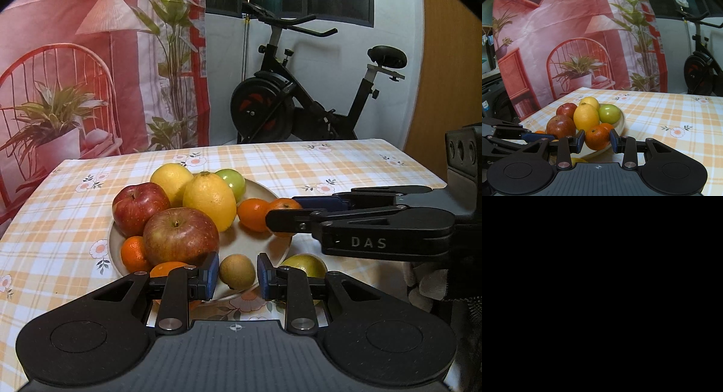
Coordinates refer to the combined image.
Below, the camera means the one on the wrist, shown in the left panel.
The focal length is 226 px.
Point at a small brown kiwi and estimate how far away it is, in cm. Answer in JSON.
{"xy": [237, 271], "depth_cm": 14.7}
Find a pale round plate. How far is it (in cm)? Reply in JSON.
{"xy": [241, 241], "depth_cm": 23.9}
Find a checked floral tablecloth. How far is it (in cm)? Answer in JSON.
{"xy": [346, 163], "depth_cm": 40.0}
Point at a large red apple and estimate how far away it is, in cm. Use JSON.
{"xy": [180, 235], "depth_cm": 16.7}
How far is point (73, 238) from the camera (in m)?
0.240
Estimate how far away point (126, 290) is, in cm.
8.6
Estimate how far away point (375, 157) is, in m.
0.430
